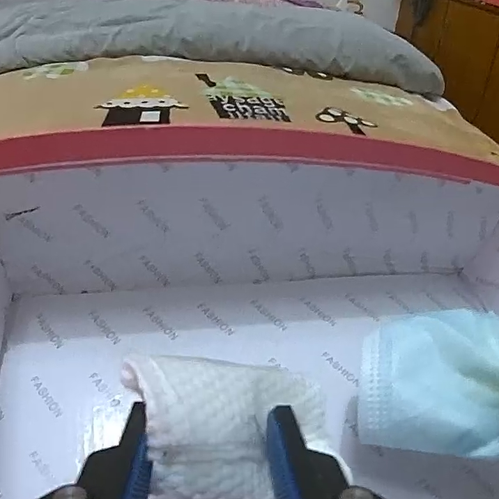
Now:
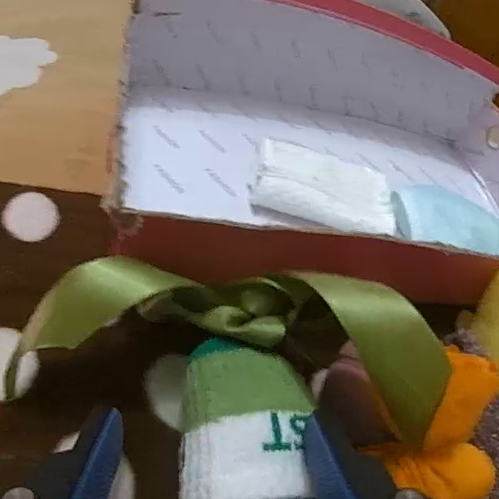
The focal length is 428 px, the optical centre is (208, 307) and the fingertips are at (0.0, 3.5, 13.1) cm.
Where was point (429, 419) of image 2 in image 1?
out of view
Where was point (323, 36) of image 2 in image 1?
[250, 189]
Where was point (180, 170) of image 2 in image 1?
[58, 455]
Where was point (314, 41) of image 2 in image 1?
[238, 198]
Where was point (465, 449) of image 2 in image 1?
out of view
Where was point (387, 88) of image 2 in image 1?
[361, 231]
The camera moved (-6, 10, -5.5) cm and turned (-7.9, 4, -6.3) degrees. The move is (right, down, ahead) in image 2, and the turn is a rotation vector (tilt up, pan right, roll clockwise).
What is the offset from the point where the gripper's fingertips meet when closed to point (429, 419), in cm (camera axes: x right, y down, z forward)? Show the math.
In image 1: out of view, so can't triangulate
Estimated depth ≈ 11.2 cm
Right of the camera ≈ 6.6 cm
Down from the camera ≈ 3.3 cm
Offset = (right, down, depth) − fingertips = (6.6, 3.3, 11.2) − (0.0, 3.5, 13.1) = (6.6, -0.2, -1.9) cm
Between the fingers? no
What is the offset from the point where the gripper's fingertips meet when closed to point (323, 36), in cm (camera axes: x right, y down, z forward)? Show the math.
In image 1: (250, 189)
Lens distortion: too large to triangulate
Estimated depth ≈ 22.5 cm
Right of the camera ≈ 7.3 cm
Down from the camera ≈ -17.2 cm
Offset = (right, down, depth) − fingertips = (7.3, -17.2, 22.5) − (0.0, 3.5, 13.1) = (7.3, -20.7, 9.4) cm
Between the fingers? no
